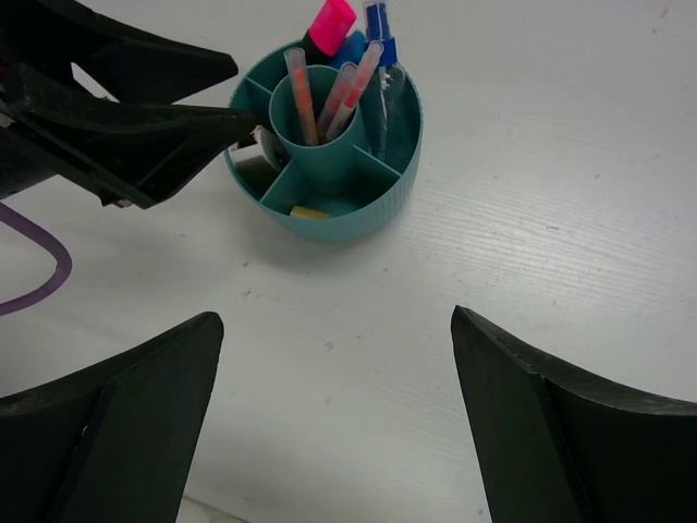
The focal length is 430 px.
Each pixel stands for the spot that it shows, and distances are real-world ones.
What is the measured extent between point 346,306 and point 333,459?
127 millimetres

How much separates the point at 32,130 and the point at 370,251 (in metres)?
0.26

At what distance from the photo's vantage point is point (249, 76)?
1.073ft

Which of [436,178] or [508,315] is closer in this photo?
[508,315]

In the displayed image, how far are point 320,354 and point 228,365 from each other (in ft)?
0.28

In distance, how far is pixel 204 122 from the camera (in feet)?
0.78

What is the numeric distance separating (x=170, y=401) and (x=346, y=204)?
282mm

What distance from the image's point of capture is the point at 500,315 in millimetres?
361

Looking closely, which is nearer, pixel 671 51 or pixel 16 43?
pixel 16 43

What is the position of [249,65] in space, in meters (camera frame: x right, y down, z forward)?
(-0.103, -0.203, 0.436)

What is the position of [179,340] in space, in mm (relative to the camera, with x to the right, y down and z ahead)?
(-45, 20, 113)

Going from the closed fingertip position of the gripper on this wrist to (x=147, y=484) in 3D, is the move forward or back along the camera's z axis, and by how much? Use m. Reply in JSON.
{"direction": "back", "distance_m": 0.054}

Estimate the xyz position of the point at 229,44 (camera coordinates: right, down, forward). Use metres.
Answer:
(-0.127, -0.230, 0.445)

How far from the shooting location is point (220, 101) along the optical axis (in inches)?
17.09

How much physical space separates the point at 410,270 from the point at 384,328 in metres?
0.06

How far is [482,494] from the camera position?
13.29 inches

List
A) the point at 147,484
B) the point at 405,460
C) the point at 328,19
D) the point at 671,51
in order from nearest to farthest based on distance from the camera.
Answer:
the point at 147,484 < the point at 328,19 < the point at 405,460 < the point at 671,51

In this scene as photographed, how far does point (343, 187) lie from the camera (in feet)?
1.17

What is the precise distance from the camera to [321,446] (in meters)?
0.36

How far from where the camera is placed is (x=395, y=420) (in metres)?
0.36

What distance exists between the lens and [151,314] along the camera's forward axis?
0.40m

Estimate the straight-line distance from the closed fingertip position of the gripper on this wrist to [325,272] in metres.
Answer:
0.24

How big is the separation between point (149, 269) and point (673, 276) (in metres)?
0.46

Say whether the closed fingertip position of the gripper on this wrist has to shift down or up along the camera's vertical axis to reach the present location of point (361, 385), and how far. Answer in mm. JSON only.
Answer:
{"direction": "down", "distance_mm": 83}

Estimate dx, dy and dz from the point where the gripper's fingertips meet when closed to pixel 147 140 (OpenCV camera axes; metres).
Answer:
(-0.104, -0.086, 0.080)

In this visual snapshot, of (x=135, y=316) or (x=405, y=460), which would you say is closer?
(x=405, y=460)

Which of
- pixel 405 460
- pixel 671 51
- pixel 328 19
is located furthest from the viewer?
pixel 671 51
